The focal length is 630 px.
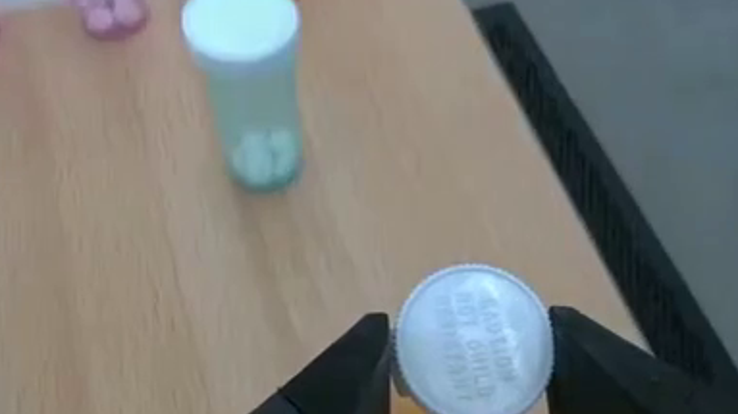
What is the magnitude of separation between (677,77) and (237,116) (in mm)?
1510

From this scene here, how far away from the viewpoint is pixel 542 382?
0.095 metres

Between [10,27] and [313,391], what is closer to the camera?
[313,391]

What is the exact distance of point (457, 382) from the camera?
0.310 ft

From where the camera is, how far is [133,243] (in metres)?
0.183

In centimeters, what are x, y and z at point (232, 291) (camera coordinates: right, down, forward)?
(-3.8, 2.4, 17.7)

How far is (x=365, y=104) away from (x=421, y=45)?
0.111ft

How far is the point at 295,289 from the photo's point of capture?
0.179 meters

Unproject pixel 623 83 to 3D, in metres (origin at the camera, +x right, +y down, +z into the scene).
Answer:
(0.590, -0.285, 1.418)

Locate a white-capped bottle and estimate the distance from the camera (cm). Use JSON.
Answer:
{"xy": [471, 347], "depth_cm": 9.7}

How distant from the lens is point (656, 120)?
136.9 centimetres

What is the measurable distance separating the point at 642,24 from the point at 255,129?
5.184 feet

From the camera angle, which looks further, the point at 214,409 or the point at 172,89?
the point at 172,89

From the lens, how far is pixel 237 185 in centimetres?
19.4

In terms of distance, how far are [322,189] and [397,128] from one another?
3.4cm

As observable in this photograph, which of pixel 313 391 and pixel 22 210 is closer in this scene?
pixel 313 391

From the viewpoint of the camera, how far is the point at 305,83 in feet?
0.702

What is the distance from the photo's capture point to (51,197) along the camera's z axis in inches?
7.42
